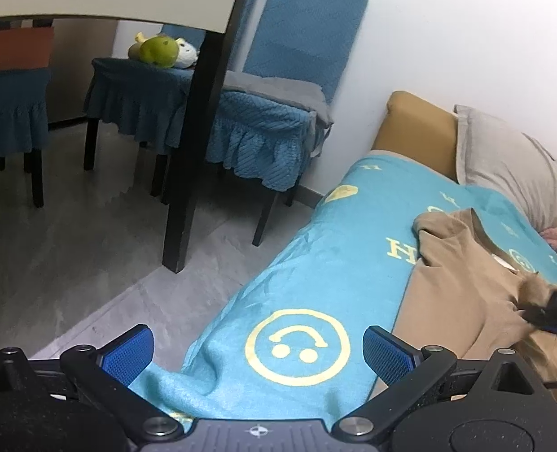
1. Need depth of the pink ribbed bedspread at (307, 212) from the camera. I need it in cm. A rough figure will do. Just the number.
no pink ribbed bedspread in view
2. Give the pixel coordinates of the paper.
paper not visible
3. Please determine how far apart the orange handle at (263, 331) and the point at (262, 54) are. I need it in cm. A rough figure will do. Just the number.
no orange handle in this image
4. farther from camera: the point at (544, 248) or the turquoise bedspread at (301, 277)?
point at (544, 248)
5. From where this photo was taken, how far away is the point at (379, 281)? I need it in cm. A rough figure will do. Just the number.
31
